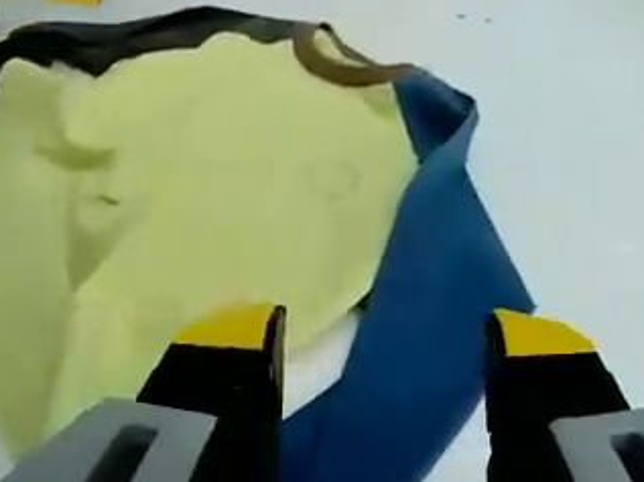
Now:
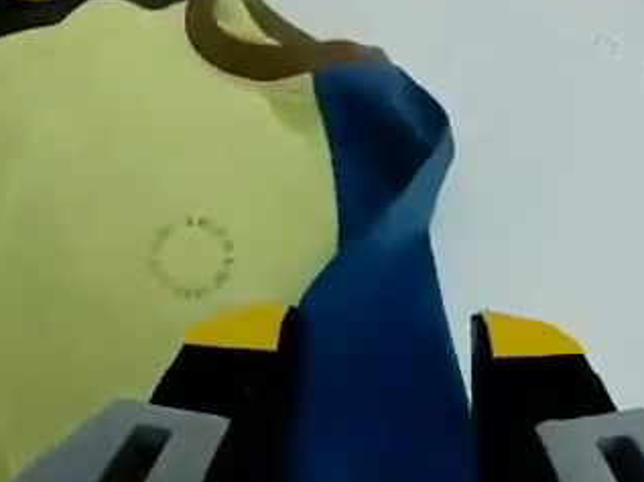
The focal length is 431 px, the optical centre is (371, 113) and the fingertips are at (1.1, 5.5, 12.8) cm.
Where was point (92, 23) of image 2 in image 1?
[222, 49]
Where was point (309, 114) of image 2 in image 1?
[392, 108]
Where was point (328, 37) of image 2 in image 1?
[391, 63]
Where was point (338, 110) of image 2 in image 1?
[411, 105]
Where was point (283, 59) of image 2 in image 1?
[369, 75]
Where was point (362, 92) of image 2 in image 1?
[426, 93]
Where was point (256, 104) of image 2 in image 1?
[354, 102]
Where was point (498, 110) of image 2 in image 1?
[513, 119]
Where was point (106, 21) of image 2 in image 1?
[233, 48]
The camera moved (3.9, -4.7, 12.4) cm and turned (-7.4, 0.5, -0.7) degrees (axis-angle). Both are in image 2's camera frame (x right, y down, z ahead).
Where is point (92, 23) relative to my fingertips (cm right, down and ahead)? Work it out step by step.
Same point in image 1: (222, 49)
Lens distortion: too large to triangulate
Depth by eye: about 23.0 cm
Right of the camera: about -17.9 cm
Down from the camera: about -5.8 cm
Offset = (right, down, depth) - fingertips = (-17.9, -5.8, 23.0) - (1.1, 5.5, 12.8) = (-19.0, -11.3, 10.2) cm
Would closing now pinch that exact spot? no
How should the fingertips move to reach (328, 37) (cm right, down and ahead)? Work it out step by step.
Same point in image 1: (391, 63)
Lens distortion: small
Without the rotation = (391, 63) rotated by (7.4, -0.5, 0.7) degrees = (389, 6)
Disparity in x = 389 - 328 = 61 px
Pixels from centre = 389 - 371 = 18 px
Depth = (focal length * move right - pixels from centre * move ahead) / disparity = (431 * 3.9 - 18 * 12.4) / 61 = (1680.9 - 223.2) / 61 = 1457.7 / 61 = 23.9 cm
Right of the camera = (x - centre x) * depth / focal length = (328 - 371) * 23.9 / 431 = -2.4 cm
Down from the camera = (y - centre y) * depth / focal length = (37 - 113) * 23.9 / 431 = -4.2 cm
Offset = (right, down, depth) - fingertips = (-2.4, -4.2, 23.9) - (1.1, 5.5, 12.8) = (-3.5, -9.7, 11.1) cm
Would closing now pinch that exact spot? no
